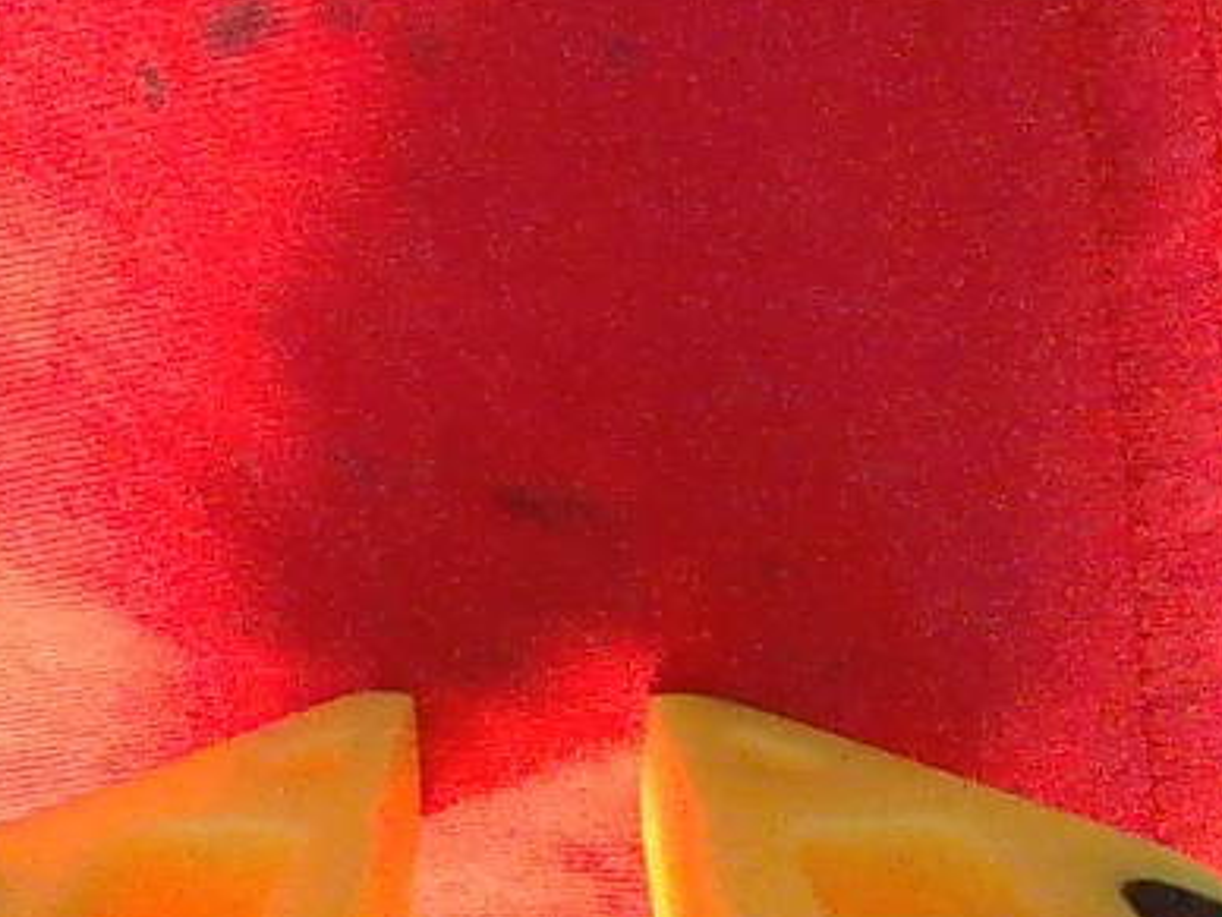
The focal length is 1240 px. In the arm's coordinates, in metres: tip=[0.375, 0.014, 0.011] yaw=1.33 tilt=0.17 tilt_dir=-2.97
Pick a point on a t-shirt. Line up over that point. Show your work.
T-shirt: at (448, 96)
Where the gripper would land: (533, 754)
Error right in the picture ~ -0.004 m
Error up in the picture ~ 0.050 m
Picture right, in the arm's axes = (cos(yaw), sin(yaw)) = (cos(1.33), sin(1.33)) = (0.238, 0.971)
Picture up, in the arm's axes = (-sin(yaw), cos(yaw)) = (-0.971, 0.238)
Move = error right * picture right + error up * picture up = -0.004 * (0.238, 0.971) + 0.050 * (-0.971, 0.238) = (-0.050, 0.008) m
Target = tip + move = (0.375, 0.014) + (-0.050, 0.008) = (0.325, 0.022) m
Distance to move = sqrt((-0.050)**2 + 0.008**2) = 0.051 m
Lined up before moving (within 0.02 m)? 0.051 >= 0.02, so no
